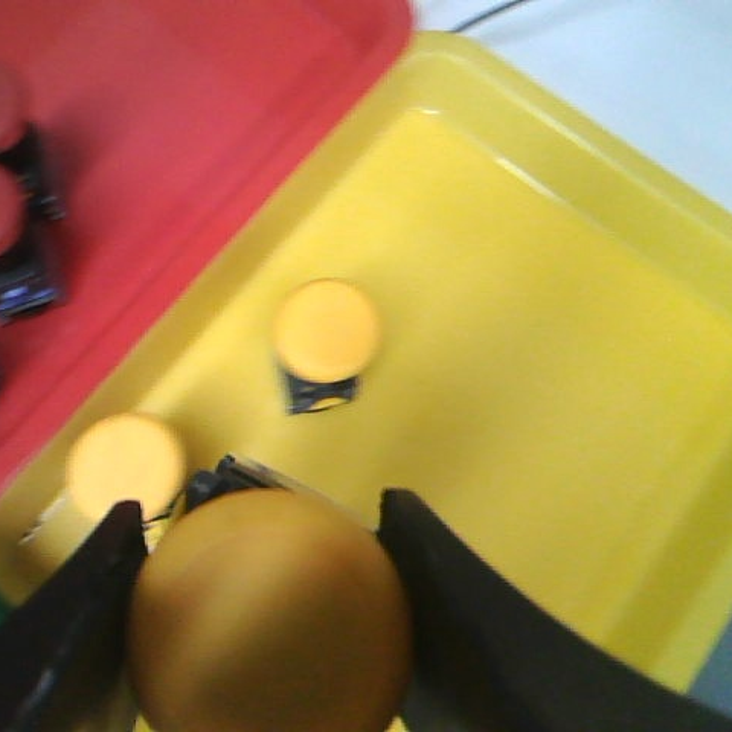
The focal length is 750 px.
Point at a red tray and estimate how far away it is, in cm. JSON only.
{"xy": [177, 110], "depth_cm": 37.6}
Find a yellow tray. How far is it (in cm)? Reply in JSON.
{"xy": [557, 382], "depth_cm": 32.9}
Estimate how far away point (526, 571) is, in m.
0.306
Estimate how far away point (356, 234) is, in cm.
35.4
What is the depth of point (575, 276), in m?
0.344
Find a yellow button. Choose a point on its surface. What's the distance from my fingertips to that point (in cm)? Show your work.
Where the fingertips would meet: at (275, 554), depth ≈ 11.7 cm
Yellow button: at (327, 324), depth ≈ 26.8 cm
Ahead = object depth - fingertip depth = 26.8 - 11.7 = 15.1 cm
Right of the fingertips ≈ 2.2 cm
Down from the fingertips ≈ -4.1 cm
Distance = √(ahead² + right² + down²) = √(15.1² + 2.2² + (-4.1)²) = 15.8 cm
